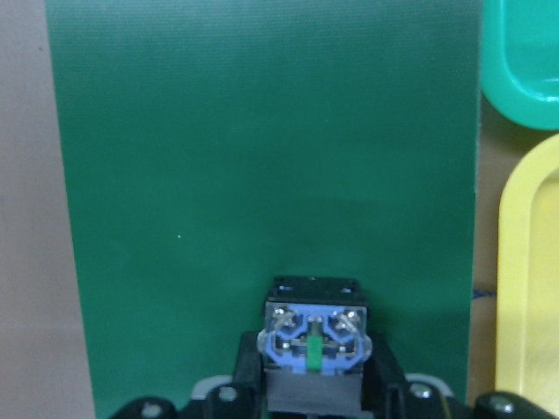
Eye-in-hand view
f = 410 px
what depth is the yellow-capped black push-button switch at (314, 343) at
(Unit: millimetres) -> The yellow-capped black push-button switch at (314, 343) sits about 131 millimetres away.
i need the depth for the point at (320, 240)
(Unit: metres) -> Maybe 0.149 metres.
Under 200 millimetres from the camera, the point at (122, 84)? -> Yes
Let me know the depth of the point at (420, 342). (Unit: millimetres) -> Roughly 155 millimetres.
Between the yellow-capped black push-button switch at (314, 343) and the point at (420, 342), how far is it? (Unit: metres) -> About 0.049 metres apart.
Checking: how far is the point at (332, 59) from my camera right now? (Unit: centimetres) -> Approximately 13.8 centimetres.
